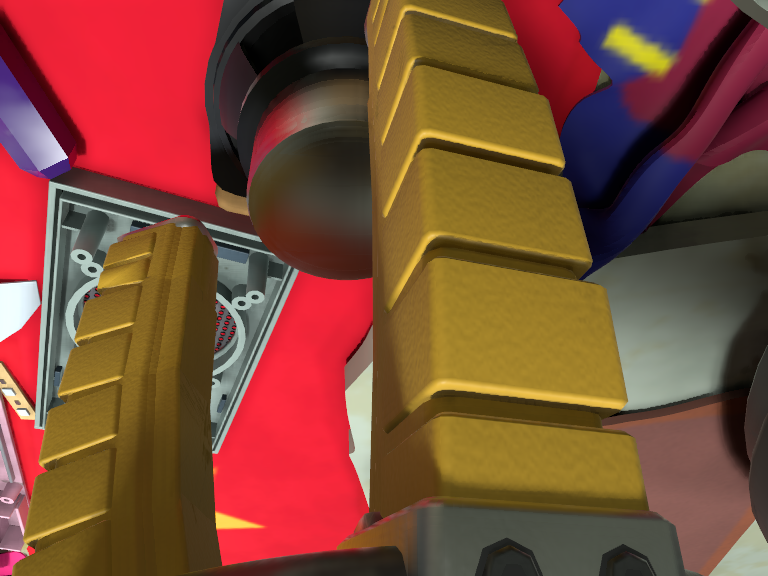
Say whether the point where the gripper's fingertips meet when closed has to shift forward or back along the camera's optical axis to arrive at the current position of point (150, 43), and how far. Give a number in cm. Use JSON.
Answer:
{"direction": "forward", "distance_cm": 4.5}

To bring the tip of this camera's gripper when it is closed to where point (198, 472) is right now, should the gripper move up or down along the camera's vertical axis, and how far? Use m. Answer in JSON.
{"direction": "down", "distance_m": 0.050}

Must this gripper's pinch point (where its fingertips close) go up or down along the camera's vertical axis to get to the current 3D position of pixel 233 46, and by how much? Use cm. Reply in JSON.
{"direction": "up", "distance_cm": 4.3}

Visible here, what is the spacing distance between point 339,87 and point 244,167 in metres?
0.04

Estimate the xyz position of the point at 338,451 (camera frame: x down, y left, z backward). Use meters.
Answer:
(0.100, 0.028, -0.362)

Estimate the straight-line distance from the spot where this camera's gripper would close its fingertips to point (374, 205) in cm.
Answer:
5.8

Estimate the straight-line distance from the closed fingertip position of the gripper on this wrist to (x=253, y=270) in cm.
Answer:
10.5

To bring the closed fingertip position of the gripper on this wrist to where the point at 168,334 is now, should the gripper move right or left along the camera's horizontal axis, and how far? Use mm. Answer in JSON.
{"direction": "left", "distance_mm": 34}

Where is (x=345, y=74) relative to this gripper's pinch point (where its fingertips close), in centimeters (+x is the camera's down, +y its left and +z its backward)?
(-3.0, 0.2, 0.3)

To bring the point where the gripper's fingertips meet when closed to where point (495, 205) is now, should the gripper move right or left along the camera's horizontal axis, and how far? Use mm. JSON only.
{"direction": "right", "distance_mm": 18}

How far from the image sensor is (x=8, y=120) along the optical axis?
7.11 inches

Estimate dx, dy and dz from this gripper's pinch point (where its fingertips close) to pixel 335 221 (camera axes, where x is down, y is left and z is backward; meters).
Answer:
(0.003, 0.004, -0.001)

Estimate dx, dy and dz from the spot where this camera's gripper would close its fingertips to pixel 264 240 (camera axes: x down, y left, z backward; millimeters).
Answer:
(8, 22, -4)

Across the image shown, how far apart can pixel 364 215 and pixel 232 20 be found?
0.06 metres

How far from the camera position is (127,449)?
0.10 meters

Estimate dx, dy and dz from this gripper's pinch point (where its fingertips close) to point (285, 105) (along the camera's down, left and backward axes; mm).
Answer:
(-23, 15, 5)

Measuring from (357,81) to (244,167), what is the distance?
0.139 feet

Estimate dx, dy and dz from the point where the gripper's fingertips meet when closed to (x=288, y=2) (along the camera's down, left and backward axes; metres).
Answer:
(-0.052, 0.016, -0.007)

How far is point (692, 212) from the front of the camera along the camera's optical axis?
0.25m

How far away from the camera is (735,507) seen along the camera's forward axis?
42.4 cm
